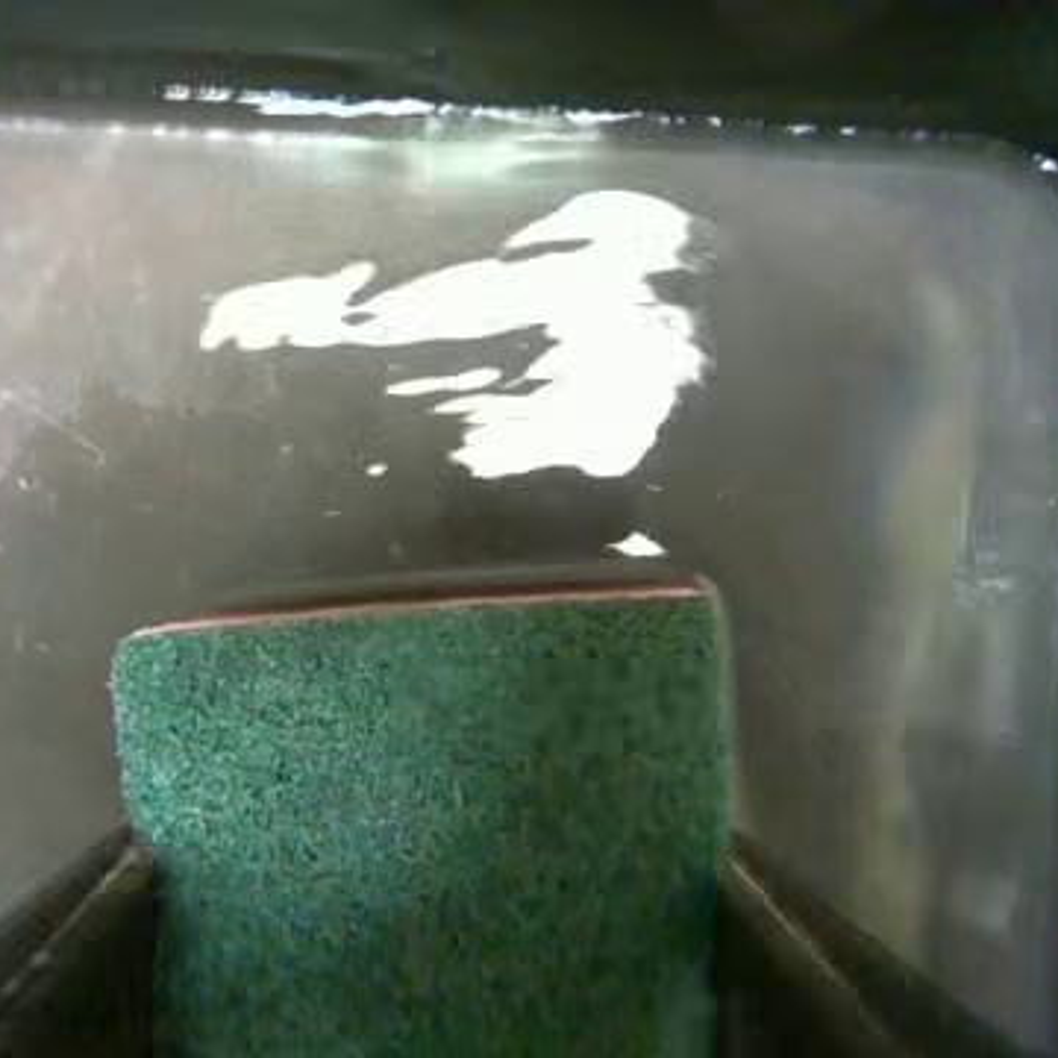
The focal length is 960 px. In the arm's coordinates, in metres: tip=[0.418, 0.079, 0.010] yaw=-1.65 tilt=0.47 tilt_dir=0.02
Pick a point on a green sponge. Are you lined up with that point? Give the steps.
Green sponge: pixel (424, 777)
Spot straight below the gripper: (424, 874)
Offset right in the image ≈ 0.000 m
Offset up in the image ≈ 0.011 m
Image right, in the arm's axes = (cos(yaw), sin(yaw)) = (cos(-1.65), sin(-1.65)) = (-0.079, -0.997)
Image up, in the arm's axes = (-sin(yaw), cos(yaw)) = (0.997, -0.079)
Move = offset right × image right + offset up × image up = 0.000 × (-0.079, -0.997) + 0.011 × (0.997, -0.079) = (0.011, -0.001) m
Target = tip + move = (0.418, 0.079) + (0.011, -0.001) = (0.429, 0.078) m
Length of the move = √(0.011² + (-0.001)²) = 0.011 m
Lined up (within 0.02 m)? 0.011 < 0.02, so yes
